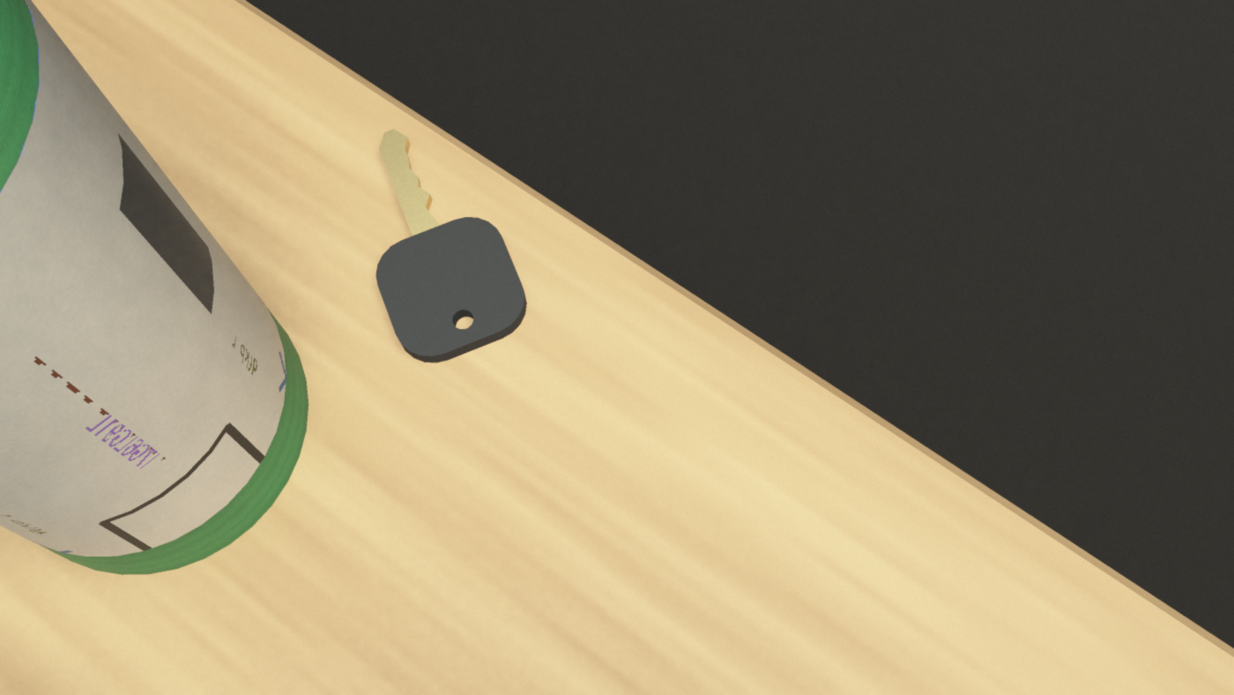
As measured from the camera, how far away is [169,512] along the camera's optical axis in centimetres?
22.9

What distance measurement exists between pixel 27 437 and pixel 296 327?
0.085 m

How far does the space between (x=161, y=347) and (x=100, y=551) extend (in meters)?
0.056

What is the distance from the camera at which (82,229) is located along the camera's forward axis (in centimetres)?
17.0

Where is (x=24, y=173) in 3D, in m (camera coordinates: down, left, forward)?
(-0.020, 0.067, 0.156)

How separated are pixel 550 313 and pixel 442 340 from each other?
0.069ft

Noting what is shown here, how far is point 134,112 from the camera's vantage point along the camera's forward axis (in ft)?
0.948

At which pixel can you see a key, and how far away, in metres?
(444, 273), 0.266 metres

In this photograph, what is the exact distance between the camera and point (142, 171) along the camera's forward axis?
7.46 inches

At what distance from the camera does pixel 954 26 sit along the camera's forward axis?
45.6 cm

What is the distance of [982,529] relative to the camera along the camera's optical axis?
0.803 feet

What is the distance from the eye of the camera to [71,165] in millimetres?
166

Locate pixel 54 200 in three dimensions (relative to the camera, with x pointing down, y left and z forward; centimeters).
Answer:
(-1.7, 6.6, 16.3)

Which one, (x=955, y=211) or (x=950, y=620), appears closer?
(x=950, y=620)

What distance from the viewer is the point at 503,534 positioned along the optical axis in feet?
0.821

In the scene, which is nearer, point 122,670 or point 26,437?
point 26,437

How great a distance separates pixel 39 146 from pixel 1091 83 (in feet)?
1.163

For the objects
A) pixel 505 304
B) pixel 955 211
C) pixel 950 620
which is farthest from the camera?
pixel 955 211
